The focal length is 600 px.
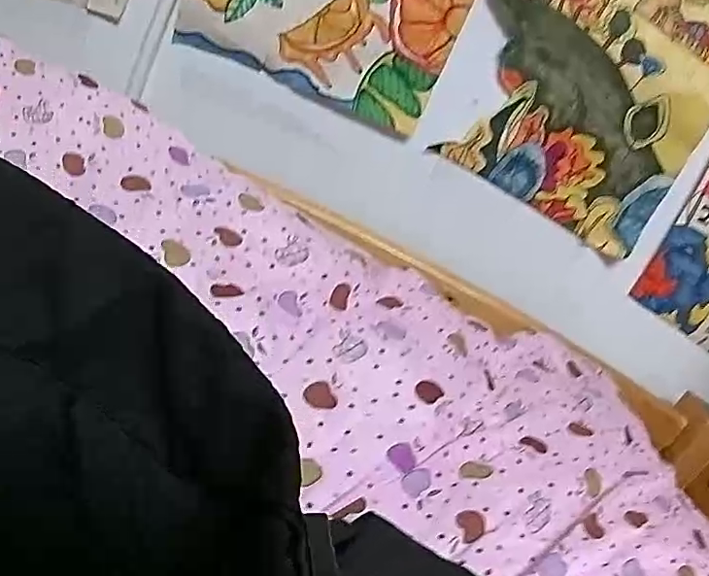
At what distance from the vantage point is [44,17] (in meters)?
0.541

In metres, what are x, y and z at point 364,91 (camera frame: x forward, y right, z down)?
(0.550, 0.014, -0.185)

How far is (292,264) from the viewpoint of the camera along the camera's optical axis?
38.5cm

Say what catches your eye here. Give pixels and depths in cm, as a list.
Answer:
- sheet (455, 404): 35.0 cm

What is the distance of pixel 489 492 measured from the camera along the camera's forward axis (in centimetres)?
29.7

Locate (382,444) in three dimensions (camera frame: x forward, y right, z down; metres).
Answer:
(0.304, 0.015, 0.080)

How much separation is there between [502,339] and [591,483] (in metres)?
0.145

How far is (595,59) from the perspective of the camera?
51.1 centimetres

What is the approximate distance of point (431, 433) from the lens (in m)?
0.323

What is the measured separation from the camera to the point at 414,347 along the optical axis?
0.372 meters

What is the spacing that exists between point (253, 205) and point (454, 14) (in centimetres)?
28.2

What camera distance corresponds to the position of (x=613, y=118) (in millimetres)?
530

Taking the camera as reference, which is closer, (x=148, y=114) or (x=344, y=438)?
(x=344, y=438)

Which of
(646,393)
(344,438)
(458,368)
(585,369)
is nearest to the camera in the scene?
(344,438)

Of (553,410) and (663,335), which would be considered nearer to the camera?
(553,410)

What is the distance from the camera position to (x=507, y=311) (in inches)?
21.46

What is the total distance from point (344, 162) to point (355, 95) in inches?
2.63

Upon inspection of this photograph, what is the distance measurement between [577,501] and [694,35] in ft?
1.516
